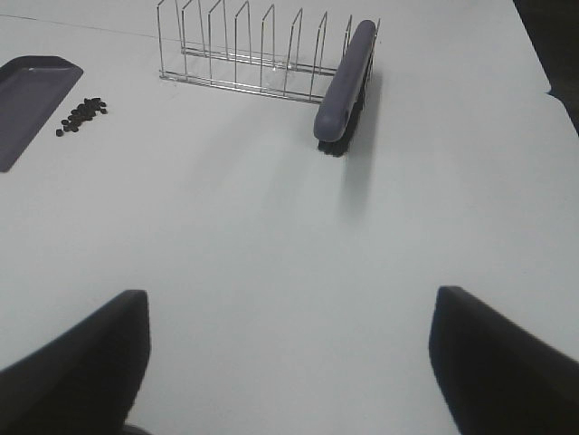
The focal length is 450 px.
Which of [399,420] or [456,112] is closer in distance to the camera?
[399,420]

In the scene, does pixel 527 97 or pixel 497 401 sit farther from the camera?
pixel 527 97

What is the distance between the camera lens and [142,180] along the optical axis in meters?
0.507

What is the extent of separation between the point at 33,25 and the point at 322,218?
1.934 feet

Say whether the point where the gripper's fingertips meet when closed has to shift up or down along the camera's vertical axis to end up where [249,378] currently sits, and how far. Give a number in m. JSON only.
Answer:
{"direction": "down", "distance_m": 0.109}

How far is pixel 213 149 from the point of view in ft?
1.816

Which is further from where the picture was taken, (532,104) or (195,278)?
(532,104)

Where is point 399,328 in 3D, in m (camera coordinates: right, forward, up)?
(0.097, 0.401, -0.111)

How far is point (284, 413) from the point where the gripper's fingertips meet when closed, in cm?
25.8

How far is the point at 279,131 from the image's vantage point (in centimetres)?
58.9

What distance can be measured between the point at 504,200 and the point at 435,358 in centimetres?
46.4

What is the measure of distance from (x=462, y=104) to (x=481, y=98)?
0.128 ft

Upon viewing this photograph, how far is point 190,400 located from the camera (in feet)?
1.139

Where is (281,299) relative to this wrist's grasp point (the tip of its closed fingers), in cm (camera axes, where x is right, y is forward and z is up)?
(-0.7, 29.3, -5.8)

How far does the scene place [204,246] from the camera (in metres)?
0.449

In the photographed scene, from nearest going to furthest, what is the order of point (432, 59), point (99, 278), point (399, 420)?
1. point (399, 420)
2. point (99, 278)
3. point (432, 59)

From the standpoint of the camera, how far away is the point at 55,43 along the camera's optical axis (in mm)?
697

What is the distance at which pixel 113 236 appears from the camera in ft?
1.476

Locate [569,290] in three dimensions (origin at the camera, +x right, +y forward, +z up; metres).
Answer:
(0.271, 0.443, -0.086)

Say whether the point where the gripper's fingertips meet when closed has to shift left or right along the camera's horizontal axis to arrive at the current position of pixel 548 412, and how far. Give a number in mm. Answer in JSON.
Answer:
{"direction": "right", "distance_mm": 40}

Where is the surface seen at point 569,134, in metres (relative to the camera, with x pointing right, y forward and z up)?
(0.385, 0.629, 0.093)

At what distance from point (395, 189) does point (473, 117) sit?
0.208 m

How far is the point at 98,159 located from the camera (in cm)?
52.7

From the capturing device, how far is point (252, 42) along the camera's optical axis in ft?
2.451

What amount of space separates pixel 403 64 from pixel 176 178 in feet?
1.406

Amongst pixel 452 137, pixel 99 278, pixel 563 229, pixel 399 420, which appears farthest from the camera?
pixel 452 137
